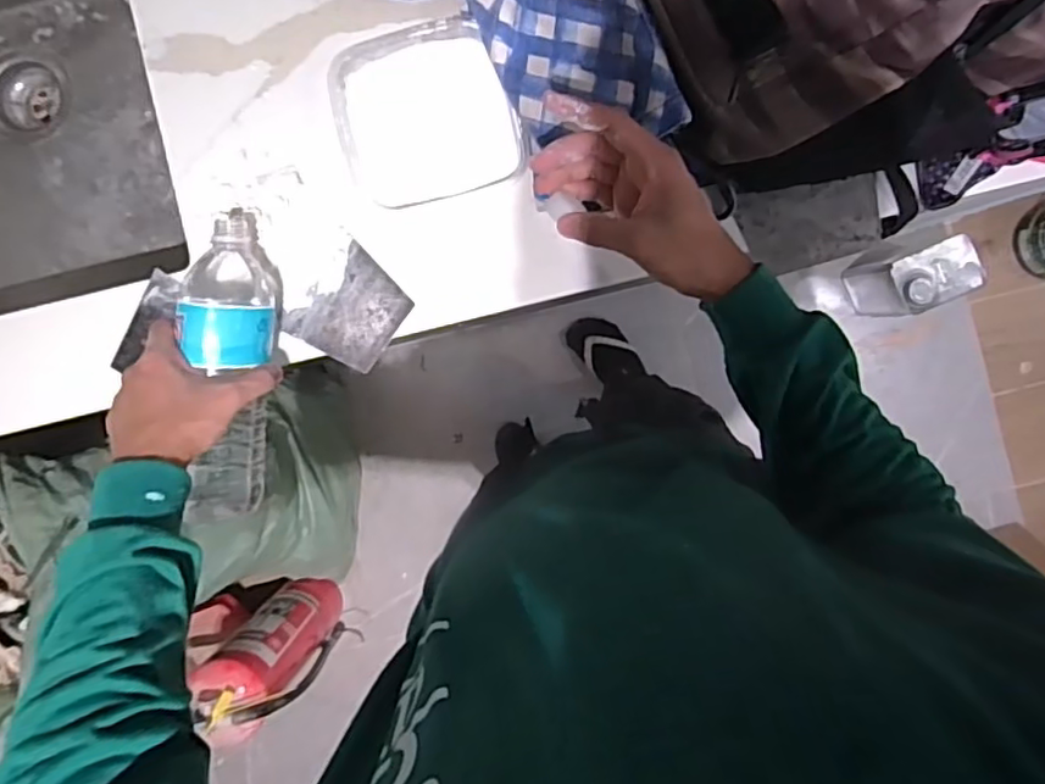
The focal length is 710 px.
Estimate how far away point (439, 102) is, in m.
0.607
